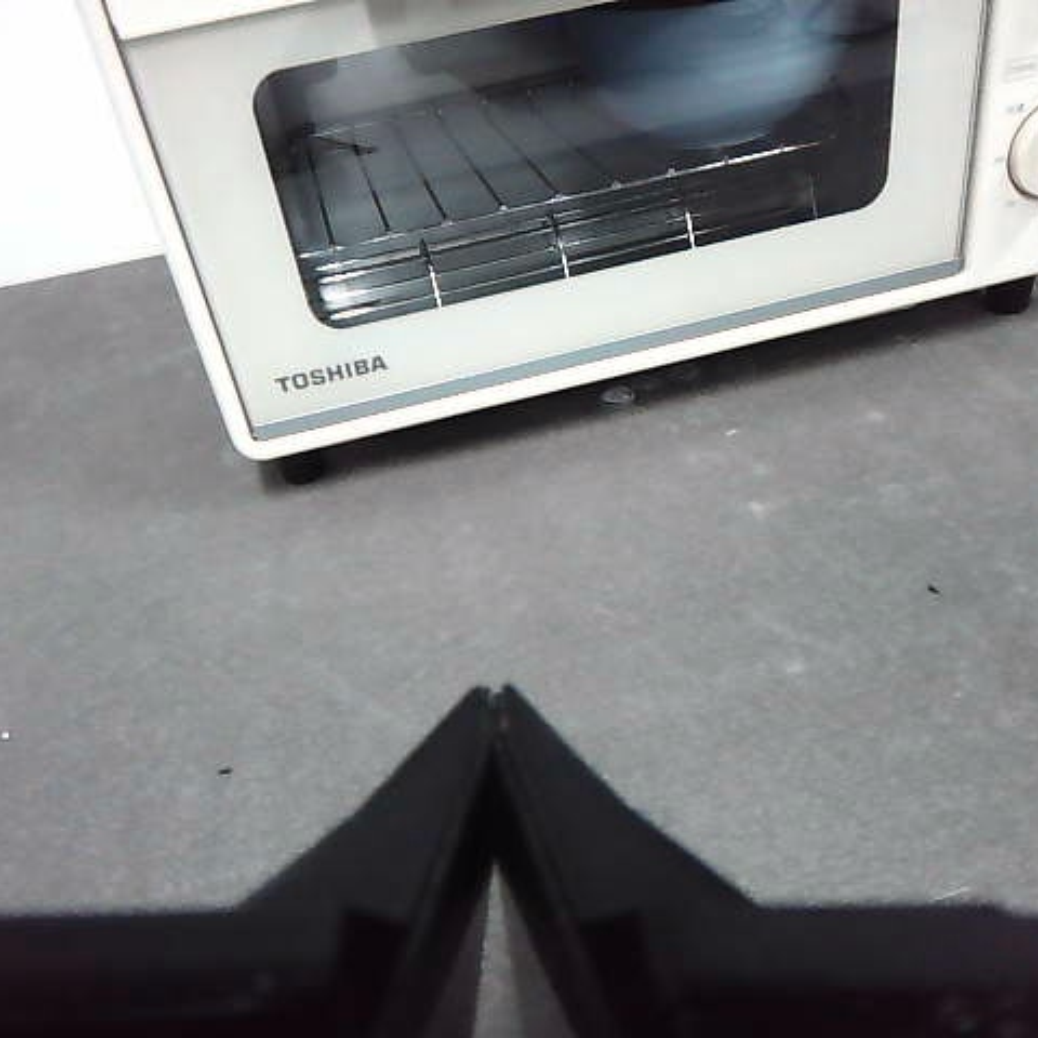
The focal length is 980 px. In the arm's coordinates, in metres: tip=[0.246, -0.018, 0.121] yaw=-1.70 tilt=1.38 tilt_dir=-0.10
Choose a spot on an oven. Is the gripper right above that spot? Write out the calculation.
Oven: pixel (606, 195)
Where the gripper would land: below the picture
Offset right in the picture ≈ 0.040 m
Offset up in the picture ≈ 0.270 m
Picture right, in the arm's axes = (cos(yaw), sin(yaw)) = (cos(-1.70), sin(-1.70)) = (-0.129, -0.992)
Picture up, in the arm's axes = (-sin(yaw), cos(yaw)) = (0.992, -0.129)
Move = offset right × picture right + offset up × picture up = 0.040 × (-0.129, -0.992) + 0.270 × (0.992, -0.129) = (0.263, -0.075) m
Goal = tip + move = (0.246, -0.018) + (0.263, -0.075) = (0.509, -0.093) m
Distance to move = √(0.263² + (-0.075)²) = 0.273 m
Lined up (within 0.02 m)? 0.273 ≥ 0.02, so no
